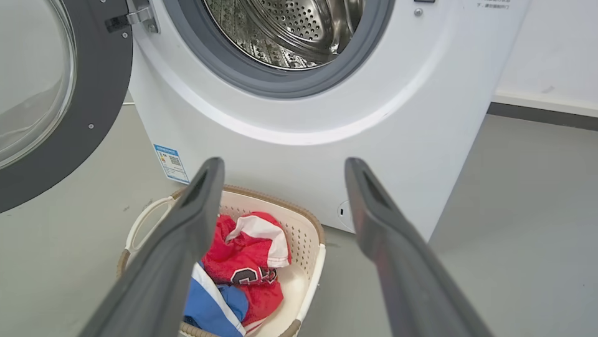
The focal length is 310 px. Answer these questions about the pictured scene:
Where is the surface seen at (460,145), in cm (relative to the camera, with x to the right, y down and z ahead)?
(21.8, -3.3, 42.8)

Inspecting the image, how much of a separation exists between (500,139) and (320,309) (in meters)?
0.72

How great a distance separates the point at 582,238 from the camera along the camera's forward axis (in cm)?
67.2

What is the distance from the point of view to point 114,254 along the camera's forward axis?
0.65 m

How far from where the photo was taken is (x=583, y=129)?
0.93 meters

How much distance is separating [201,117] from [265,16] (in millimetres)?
384

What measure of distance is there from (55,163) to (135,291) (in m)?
0.50

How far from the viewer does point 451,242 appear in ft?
2.21

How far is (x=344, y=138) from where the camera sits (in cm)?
48.3

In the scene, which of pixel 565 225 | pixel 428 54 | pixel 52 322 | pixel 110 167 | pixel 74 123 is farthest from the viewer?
pixel 110 167

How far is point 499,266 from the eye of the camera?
24.84 inches

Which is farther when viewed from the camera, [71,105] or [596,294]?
[596,294]

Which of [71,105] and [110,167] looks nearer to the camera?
[71,105]

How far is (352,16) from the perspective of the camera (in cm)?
73.9

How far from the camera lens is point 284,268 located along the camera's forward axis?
601mm

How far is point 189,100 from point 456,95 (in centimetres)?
43.2

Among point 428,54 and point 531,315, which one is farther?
point 531,315

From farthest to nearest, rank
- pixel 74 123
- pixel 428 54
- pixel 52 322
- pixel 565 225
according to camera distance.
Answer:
pixel 565 225 > pixel 52 322 > pixel 74 123 > pixel 428 54

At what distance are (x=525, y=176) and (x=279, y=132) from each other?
0.66 meters

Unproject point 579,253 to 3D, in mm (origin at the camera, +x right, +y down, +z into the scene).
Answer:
(565, 172, 645)

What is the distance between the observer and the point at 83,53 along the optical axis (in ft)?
1.31

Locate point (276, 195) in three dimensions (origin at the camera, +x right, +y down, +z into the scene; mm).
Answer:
(-50, 54, 646)

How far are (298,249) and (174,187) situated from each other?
38.9 cm
